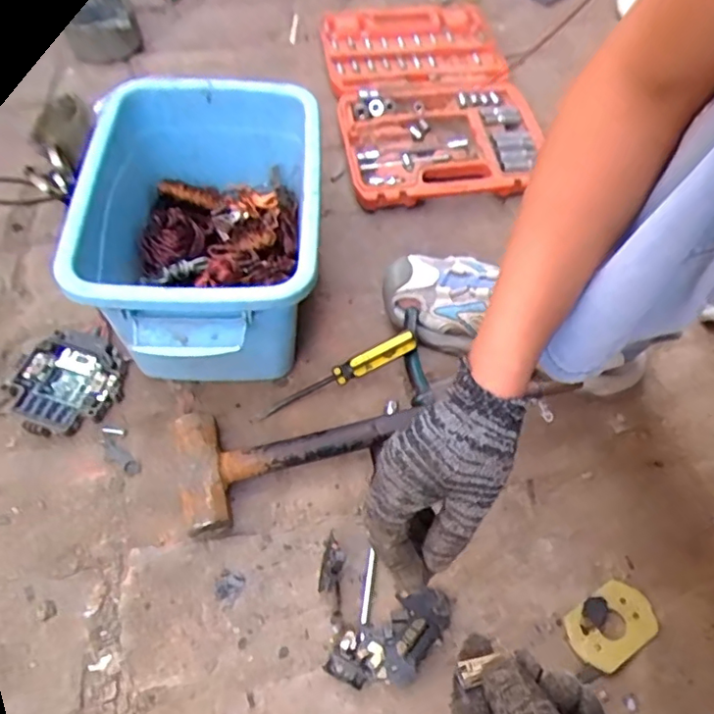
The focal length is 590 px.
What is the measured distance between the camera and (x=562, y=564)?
0.503 m

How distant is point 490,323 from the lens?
15.28 inches

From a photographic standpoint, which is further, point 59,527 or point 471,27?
point 471,27

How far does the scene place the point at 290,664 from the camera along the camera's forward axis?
0.455 m

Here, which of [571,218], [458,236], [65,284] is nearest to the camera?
[571,218]

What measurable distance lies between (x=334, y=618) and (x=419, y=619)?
0.219ft

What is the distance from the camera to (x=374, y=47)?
862 mm

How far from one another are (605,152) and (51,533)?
19.92 inches

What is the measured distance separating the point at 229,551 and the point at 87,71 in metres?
0.781

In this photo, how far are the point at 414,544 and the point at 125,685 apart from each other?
0.246m

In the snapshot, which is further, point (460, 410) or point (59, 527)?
point (59, 527)

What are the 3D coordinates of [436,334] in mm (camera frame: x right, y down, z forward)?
(79, -22, 585)

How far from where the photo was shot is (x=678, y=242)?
322 mm

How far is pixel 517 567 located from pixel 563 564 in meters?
0.041

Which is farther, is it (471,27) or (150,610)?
(471,27)

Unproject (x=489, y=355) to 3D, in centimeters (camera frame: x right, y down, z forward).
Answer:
(8.5, -0.1, 38.0)

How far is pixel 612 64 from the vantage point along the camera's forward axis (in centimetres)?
33.8

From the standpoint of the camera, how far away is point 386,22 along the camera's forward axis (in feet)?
2.931

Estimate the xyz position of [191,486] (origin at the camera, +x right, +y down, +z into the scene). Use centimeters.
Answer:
(-13.7, 10.7, 48.9)

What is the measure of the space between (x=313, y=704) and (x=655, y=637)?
0.903 ft

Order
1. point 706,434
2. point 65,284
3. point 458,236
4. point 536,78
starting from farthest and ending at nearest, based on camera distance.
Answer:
point 536,78, point 458,236, point 706,434, point 65,284

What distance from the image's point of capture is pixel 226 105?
23.40 inches

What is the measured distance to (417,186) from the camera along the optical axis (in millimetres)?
704
